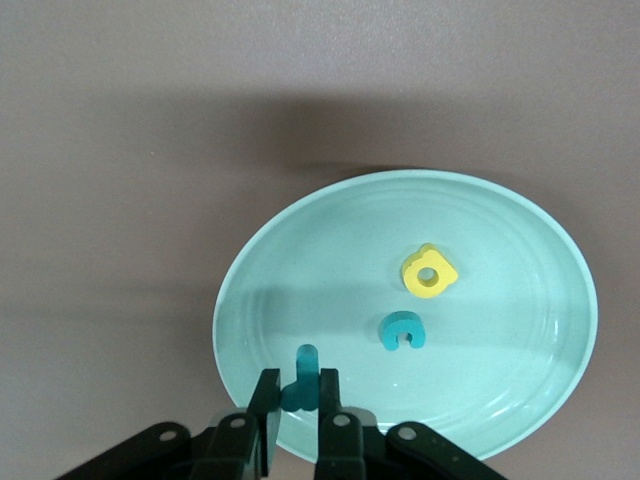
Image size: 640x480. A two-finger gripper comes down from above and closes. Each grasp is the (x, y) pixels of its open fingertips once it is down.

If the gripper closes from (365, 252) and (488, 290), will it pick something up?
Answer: Yes

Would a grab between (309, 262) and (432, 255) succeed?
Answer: No

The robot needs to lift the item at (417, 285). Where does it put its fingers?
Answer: [[384, 288], [472, 252]]

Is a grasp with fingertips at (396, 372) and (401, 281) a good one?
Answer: No

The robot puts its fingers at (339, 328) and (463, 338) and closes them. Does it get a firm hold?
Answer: Yes

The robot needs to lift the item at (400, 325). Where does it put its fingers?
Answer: [[367, 334], [436, 327]]

